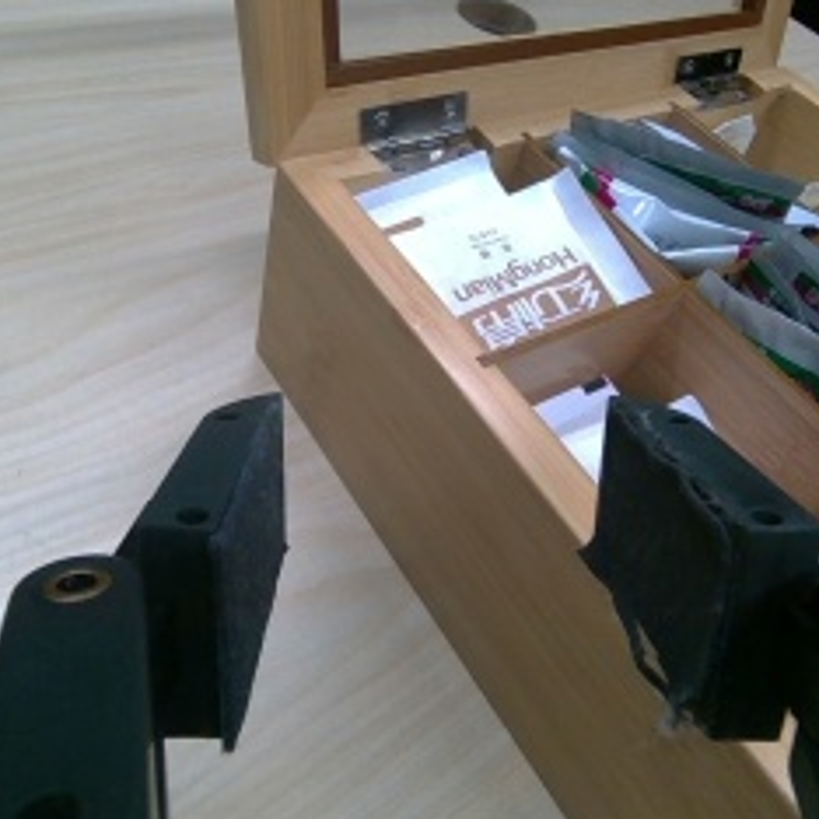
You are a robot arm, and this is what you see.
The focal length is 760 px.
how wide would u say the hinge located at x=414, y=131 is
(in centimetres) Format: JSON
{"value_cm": 2}
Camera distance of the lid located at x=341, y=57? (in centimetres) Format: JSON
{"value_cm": 20}
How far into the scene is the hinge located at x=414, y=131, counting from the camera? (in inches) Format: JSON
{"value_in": 9}
